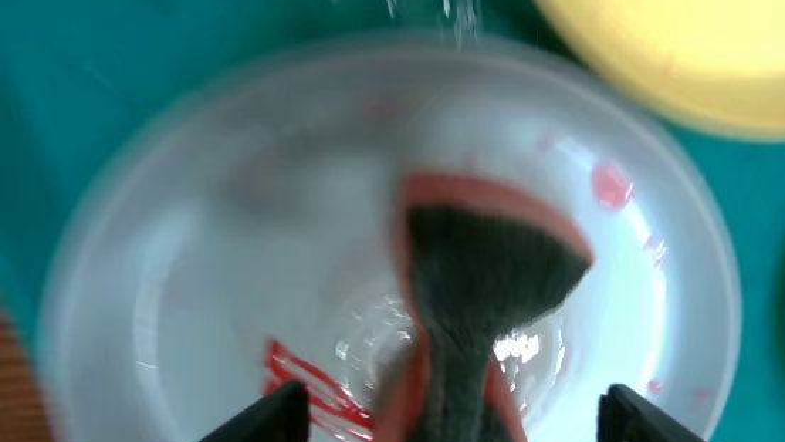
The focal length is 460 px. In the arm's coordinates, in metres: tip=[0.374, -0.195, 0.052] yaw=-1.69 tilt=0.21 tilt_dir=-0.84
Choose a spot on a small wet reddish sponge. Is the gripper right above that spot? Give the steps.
Small wet reddish sponge: at (493, 253)
Going straight down, the gripper lands at: (438, 338)
Gap right in the image ≈ 0.013 m
Gap up in the image ≈ 0.024 m
Image right, in the arm's axes = (cos(yaw), sin(yaw)) = (cos(-1.69), sin(-1.69)) = (-0.119, -0.993)
Image up, in the arm's axes = (-sin(yaw), cos(yaw)) = (0.993, -0.119)
Move = gap right · image right + gap up · image up = 0.013 · (-0.119, -0.993) + 0.024 · (0.993, -0.119) = (0.022, -0.016) m
Target = tip + move = (0.374, -0.195) + (0.022, -0.016) = (0.396, -0.211) m
Length of the move = √(0.022² + (-0.016)²) = 0.027 m
Lined up (within 0.02 m)? 0.027 ≥ 0.02, so no
